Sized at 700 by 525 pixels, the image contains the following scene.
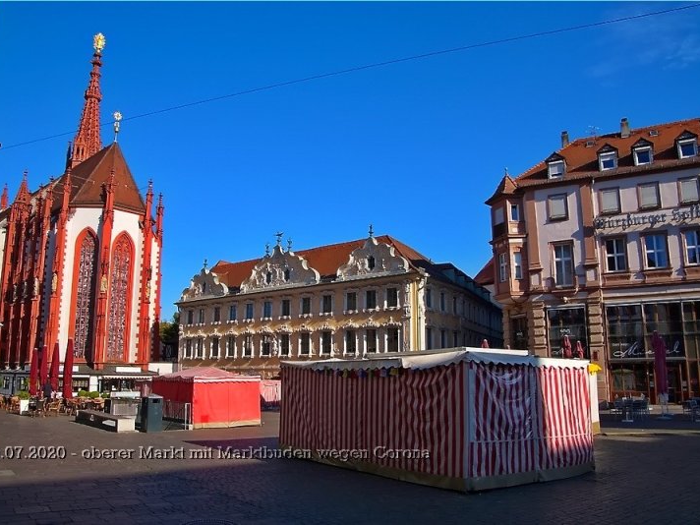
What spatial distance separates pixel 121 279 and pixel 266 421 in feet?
126

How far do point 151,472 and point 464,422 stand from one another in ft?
22.2

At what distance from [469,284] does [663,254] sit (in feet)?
63.2

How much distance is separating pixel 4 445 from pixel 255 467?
343 inches

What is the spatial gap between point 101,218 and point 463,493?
2296 inches

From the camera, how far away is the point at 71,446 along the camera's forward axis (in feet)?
57.9

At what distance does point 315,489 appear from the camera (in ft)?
37.7

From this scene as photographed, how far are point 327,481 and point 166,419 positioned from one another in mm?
16559

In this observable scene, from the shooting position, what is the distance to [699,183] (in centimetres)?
3423

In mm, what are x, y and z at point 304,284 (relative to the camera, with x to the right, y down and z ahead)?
(-3710, 1794, 49487)

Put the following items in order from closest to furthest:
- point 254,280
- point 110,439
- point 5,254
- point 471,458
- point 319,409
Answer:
point 471,458 < point 319,409 < point 110,439 < point 254,280 < point 5,254

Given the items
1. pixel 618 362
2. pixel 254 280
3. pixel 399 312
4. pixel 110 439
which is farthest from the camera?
pixel 254 280

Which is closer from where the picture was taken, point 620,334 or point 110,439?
point 110,439

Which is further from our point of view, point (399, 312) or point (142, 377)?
point (142, 377)

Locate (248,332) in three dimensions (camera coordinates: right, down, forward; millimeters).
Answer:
(-8750, 6042, 52396)

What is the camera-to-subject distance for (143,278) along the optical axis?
206 feet

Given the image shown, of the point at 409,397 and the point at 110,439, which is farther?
the point at 110,439

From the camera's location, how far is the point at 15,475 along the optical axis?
12.3 meters

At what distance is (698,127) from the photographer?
37016 mm

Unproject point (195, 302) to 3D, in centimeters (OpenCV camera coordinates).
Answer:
(-1471, 378, 5778)

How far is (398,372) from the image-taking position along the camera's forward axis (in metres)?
13.0

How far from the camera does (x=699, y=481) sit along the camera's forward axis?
1219 cm

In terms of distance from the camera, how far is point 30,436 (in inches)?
818
